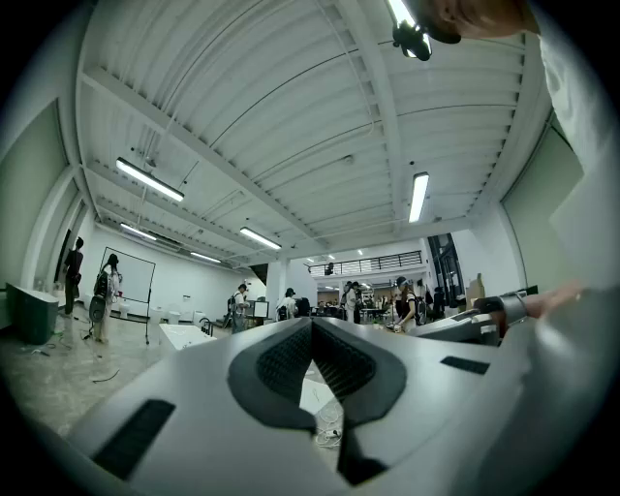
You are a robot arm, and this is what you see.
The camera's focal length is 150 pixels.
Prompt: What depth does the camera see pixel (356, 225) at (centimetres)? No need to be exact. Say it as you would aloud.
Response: three hundred forty-one centimetres

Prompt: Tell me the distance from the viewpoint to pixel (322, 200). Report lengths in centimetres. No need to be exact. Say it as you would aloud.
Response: two hundred fifty-seven centimetres

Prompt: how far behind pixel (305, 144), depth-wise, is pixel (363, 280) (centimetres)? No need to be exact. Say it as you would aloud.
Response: four hundred ninety-two centimetres

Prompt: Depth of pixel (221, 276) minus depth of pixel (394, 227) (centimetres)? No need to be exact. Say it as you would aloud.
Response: one hundred ninety-eight centimetres

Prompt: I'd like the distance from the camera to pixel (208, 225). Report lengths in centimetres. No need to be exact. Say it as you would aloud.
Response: three hundred twenty-three centimetres

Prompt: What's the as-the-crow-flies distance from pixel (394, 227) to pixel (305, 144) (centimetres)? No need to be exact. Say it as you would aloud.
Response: two hundred eighty-three centimetres

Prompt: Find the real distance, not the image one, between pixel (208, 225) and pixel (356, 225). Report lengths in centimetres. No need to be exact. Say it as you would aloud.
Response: three hundred sixty-five centimetres

